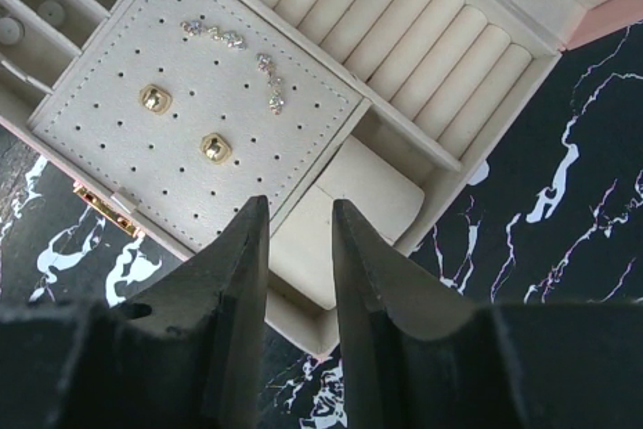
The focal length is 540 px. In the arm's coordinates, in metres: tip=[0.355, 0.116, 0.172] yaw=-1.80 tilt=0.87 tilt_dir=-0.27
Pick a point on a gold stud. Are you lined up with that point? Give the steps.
Gold stud: at (154, 97)
Where the gripper would land if it went straight down: (292, 183)
Offset right in the picture ≈ -0.058 m
Offset up in the picture ≈ 0.037 m
Picture right, in the arm's axes = (cos(yaw), sin(yaw)) = (cos(-1.80), sin(-1.80)) = (-0.227, -0.974)
Picture up, in the arm's axes = (-sin(yaw), cos(yaw)) = (0.974, -0.227)
Move = offset right × picture right + offset up × picture up = -0.058 × (-0.227, -0.974) + 0.037 × (0.974, -0.227) = (0.049, 0.048) m
Goal = tip + move = (0.355, 0.116) + (0.049, 0.048) = (0.404, 0.164) m
Distance to move = √(0.049² + 0.048²) = 0.069 m
Lined up (within 0.02 m)? 0.069 ≥ 0.02, so no
